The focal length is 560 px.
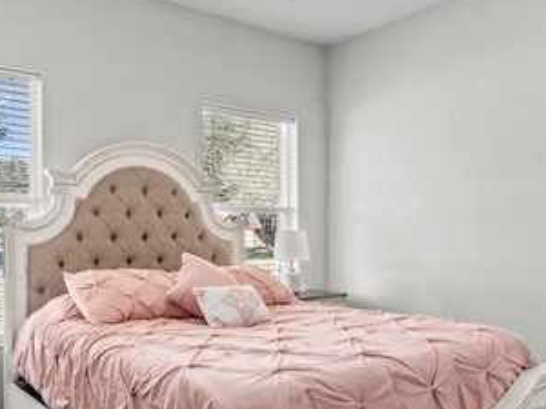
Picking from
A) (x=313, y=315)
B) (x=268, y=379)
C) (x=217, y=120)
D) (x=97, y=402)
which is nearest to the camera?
(x=268, y=379)

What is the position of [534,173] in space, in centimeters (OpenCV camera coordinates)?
(154, -18, 336)

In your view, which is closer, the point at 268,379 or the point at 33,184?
the point at 268,379

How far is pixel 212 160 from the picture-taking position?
4.06 meters

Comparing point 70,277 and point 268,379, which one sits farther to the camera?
point 70,277

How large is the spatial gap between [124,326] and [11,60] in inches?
66.5

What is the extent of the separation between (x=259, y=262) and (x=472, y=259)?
1550 mm

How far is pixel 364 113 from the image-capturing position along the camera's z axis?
14.4 feet

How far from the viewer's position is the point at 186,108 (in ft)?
12.7

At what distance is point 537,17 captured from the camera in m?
3.37

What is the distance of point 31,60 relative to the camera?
127 inches

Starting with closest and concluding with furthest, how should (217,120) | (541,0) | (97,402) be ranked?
(97,402)
(541,0)
(217,120)

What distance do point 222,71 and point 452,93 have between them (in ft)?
5.21

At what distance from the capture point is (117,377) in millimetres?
1910

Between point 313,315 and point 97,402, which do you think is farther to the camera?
point 313,315

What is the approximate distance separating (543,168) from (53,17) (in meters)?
2.98

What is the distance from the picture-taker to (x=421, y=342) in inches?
79.4

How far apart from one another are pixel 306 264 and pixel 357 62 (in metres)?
1.64

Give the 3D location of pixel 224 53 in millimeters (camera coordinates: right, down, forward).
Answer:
(-349, -1076, 4109)

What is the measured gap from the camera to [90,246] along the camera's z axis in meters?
3.25

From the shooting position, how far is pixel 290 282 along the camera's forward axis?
4.16 metres

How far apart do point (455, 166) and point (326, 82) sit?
146 cm

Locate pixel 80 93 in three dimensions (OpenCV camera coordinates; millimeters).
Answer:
(-1156, -661, 3417)
